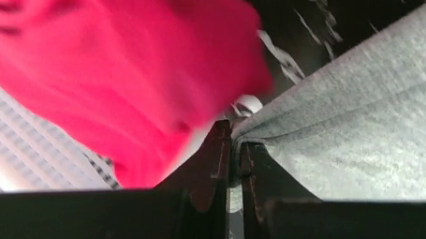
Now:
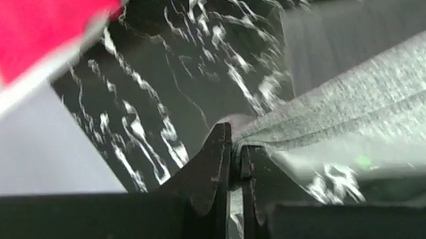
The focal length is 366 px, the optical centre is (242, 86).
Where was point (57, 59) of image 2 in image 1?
hidden
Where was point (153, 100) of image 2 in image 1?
hidden
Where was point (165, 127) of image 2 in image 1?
out of view
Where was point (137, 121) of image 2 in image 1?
hidden
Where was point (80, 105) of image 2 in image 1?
hidden
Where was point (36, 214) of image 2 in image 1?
on the gripper
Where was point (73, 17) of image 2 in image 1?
out of view
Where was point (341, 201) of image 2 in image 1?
on the gripper
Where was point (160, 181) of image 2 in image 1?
moved
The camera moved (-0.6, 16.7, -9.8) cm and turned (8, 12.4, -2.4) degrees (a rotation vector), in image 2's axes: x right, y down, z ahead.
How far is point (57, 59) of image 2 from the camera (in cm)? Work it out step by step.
Same point in image 1: hidden, so can't triangulate
Estimated depth ≈ 33.3 cm
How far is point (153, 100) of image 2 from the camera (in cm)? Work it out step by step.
Same point in image 1: hidden, so can't triangulate
Estimated depth ≈ 42.9 cm
